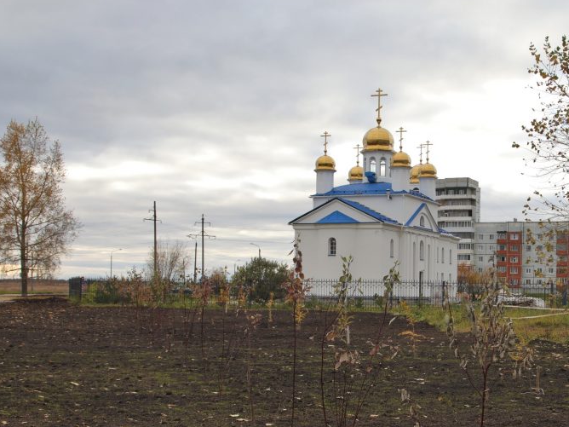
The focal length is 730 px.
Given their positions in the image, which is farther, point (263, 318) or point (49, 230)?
point (49, 230)

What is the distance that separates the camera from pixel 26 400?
7993 millimetres

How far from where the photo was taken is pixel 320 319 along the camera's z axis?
73.8ft

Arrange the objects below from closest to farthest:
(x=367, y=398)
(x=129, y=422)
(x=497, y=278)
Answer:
(x=497, y=278)
(x=129, y=422)
(x=367, y=398)

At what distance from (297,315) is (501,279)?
10151mm

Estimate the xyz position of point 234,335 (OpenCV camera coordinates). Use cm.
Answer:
(-109, 267, 1613)

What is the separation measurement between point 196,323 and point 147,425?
47.4ft

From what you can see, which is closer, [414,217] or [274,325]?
[274,325]

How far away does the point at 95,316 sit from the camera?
23867 millimetres

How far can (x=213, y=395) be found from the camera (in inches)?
337

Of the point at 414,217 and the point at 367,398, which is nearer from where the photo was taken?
the point at 367,398

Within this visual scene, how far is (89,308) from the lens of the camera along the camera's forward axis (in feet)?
96.8

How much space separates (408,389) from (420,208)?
1441 inches

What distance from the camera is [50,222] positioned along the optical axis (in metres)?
34.7

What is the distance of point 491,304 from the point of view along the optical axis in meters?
3.60

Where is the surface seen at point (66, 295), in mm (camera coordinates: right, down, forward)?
(-11277, 4259, 38806)

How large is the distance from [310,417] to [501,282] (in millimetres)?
4145

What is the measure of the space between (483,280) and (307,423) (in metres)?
3.85

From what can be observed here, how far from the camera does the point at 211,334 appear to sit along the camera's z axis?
1737 centimetres

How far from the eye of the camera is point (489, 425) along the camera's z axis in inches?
273

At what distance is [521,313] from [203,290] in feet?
55.8

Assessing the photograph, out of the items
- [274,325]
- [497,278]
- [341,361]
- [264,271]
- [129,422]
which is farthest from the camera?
[264,271]

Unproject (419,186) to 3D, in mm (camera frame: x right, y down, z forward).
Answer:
(9577, -1932, 51623)
